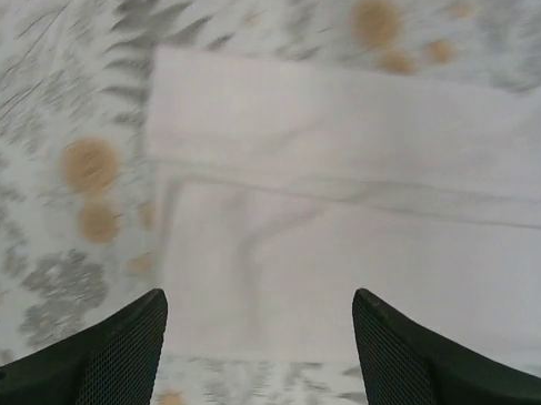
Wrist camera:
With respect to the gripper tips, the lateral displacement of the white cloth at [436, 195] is 136 mm to the right.
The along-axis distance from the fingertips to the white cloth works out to 166 mm.
